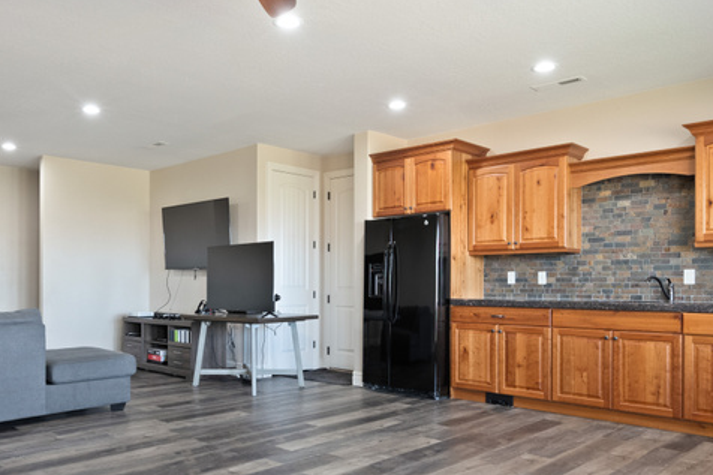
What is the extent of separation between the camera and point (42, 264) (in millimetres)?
7280

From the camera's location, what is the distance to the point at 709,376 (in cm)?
450

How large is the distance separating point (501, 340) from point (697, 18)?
9.02ft

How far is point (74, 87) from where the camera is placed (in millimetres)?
4937

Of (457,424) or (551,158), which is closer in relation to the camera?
(457,424)

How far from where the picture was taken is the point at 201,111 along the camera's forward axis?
5735 millimetres

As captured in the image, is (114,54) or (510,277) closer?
(114,54)

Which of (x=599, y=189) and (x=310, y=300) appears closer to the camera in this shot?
(x=599, y=189)

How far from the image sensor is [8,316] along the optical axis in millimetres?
4005

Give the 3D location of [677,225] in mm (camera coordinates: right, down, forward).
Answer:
(2519, -57, 5274)

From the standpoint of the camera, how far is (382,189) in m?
6.43

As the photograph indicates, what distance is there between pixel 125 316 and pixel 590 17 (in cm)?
639

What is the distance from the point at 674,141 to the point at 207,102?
3.88 metres

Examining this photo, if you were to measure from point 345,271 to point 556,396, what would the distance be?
113 inches

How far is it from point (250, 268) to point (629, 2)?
163 inches

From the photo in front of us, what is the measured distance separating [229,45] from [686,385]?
3.99 meters

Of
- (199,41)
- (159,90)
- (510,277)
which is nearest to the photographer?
(199,41)

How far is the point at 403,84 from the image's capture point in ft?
16.8

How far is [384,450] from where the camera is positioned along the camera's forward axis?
3777mm

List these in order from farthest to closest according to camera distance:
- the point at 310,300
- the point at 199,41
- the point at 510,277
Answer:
the point at 310,300 → the point at 510,277 → the point at 199,41

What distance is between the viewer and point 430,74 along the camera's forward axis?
4.89m

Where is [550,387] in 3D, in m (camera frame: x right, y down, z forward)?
(1.55, 1.27, 5.18)

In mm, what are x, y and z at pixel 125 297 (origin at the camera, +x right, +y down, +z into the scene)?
(-3243, 852, 8096)
